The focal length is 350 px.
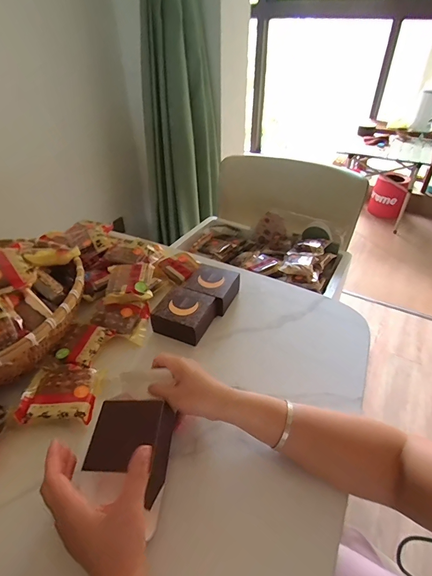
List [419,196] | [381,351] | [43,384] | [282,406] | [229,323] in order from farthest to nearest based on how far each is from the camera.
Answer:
[419,196], [381,351], [229,323], [43,384], [282,406]

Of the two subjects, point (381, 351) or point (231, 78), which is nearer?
point (381, 351)

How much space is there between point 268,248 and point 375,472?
671 millimetres

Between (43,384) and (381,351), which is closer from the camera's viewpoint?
(43,384)

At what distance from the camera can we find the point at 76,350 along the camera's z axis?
54.4cm

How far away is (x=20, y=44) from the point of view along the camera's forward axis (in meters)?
1.294

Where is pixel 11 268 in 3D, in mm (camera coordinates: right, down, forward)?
(-302, -28, 511)

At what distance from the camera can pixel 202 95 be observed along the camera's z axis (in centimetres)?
128.4

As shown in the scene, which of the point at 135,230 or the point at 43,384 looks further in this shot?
the point at 135,230

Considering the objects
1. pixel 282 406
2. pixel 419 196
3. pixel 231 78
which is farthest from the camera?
pixel 419 196

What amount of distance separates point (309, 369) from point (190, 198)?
3.467 ft

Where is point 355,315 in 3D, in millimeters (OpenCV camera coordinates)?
(260, 50, 643)

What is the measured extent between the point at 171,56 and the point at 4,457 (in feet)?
4.194

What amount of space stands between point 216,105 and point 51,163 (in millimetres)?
809

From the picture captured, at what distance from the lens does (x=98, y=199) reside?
5.549 feet

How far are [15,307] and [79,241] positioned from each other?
10.30 inches

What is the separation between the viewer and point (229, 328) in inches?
24.64

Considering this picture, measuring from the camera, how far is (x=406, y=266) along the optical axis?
1.869m

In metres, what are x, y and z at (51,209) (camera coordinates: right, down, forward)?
(-0.717, -0.340, 1.509)

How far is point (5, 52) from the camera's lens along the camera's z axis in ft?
4.239

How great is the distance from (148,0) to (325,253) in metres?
1.037

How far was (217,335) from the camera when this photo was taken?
61.2 cm

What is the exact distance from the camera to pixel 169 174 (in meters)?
1.419
